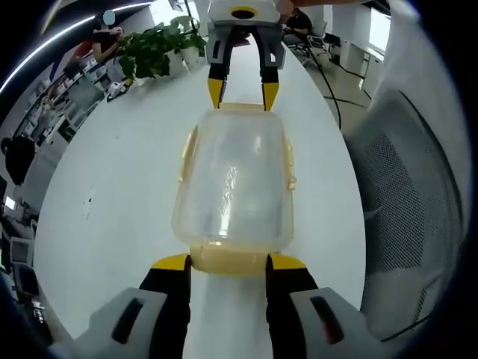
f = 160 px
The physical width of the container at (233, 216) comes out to 0.129 meters.
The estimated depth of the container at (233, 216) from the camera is 0.162 meters.
